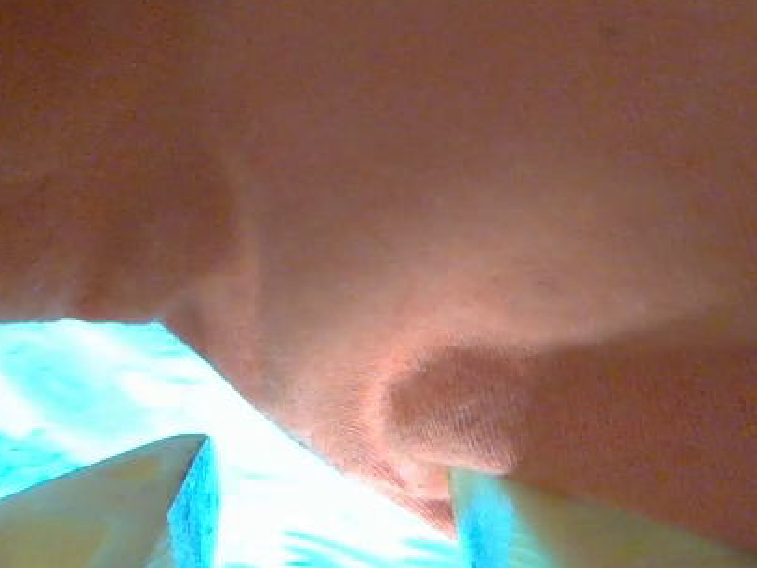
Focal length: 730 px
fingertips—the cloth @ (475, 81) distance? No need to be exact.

6 centimetres.

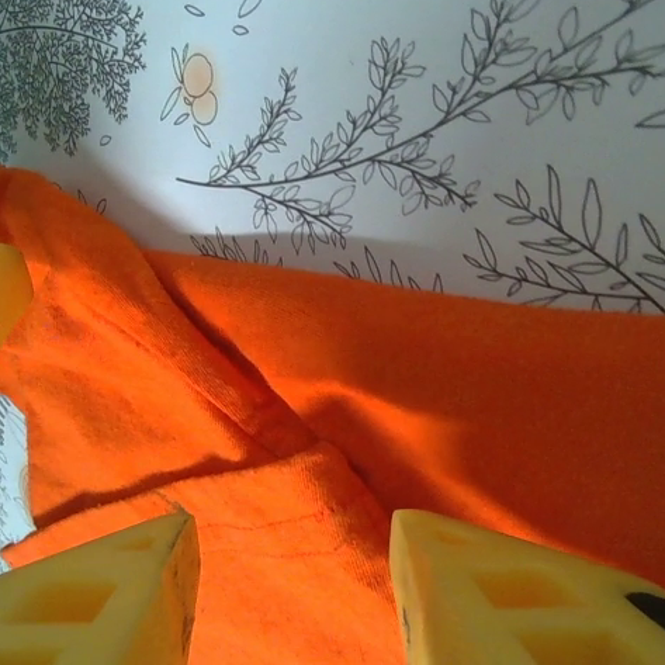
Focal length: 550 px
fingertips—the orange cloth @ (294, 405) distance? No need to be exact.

3 centimetres.

